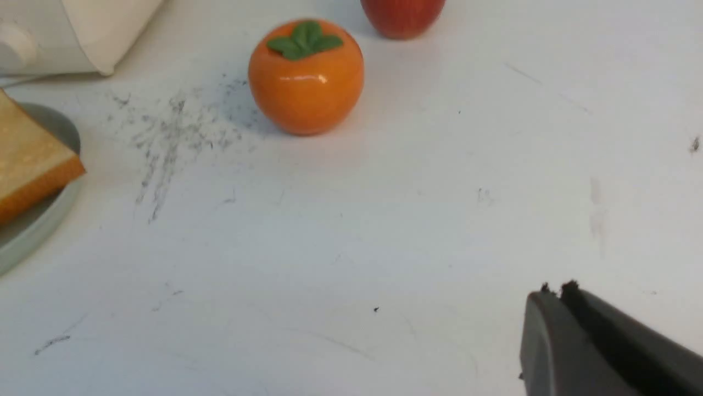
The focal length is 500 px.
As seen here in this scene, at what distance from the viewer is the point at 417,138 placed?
359 mm

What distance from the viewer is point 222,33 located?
0.49 metres

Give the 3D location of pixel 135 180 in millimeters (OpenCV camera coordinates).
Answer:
(-155, -18, 342)

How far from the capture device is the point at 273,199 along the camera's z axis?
1.060 ft

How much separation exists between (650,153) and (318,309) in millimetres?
244

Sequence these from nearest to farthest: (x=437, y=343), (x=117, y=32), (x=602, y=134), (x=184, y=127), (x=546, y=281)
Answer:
(x=437, y=343)
(x=546, y=281)
(x=602, y=134)
(x=184, y=127)
(x=117, y=32)

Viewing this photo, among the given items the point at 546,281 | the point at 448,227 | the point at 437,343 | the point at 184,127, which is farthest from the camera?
the point at 184,127

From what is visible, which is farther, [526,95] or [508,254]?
[526,95]

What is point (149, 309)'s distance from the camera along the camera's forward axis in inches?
10.54

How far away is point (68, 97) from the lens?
42.0cm

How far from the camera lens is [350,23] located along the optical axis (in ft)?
1.61

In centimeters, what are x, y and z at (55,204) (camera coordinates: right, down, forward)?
(-19.1, -0.1, 31.1)

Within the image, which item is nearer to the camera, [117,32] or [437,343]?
[437,343]

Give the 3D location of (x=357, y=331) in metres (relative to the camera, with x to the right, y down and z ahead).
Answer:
(-0.002, 0.063, 0.252)

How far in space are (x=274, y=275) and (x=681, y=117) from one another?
12.07 inches

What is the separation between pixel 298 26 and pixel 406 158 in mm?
122

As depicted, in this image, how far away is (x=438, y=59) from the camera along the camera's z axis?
433mm

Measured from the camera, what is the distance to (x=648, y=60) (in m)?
0.41

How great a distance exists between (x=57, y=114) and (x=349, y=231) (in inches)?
9.29

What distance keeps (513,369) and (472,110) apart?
0.21m

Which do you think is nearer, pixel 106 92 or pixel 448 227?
pixel 448 227

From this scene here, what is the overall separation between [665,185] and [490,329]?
160 millimetres

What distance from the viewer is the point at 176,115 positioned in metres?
0.39
